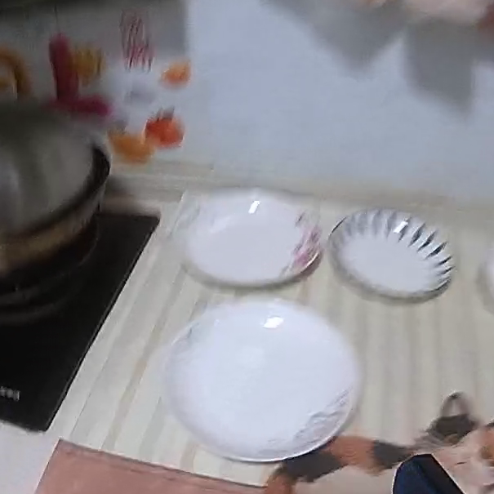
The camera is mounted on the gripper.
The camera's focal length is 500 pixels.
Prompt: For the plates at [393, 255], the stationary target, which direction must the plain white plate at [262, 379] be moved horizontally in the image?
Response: Right.

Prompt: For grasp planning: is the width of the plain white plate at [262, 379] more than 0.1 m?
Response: Yes.

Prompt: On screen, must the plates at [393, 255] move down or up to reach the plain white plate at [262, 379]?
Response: Down.

